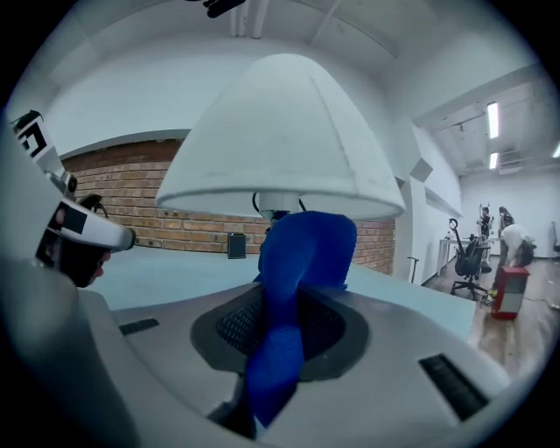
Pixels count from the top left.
* **the spot at [179, 268] → the blue cloth at [302, 255] length:** 559 millimetres.
* **distance from camera to the spot at [178, 131]:** 556 millimetres.
* **estimated depth of the blue cloth at [302, 255]:** 104 millimetres.
* **the spot at [266, 269]/the spot at [188, 214] closer to camera:** The spot at [266, 269].
* **range to the spot at [239, 271]:** 485 millimetres.
* **the spot at [394, 272] camera depth:** 1108 millimetres.
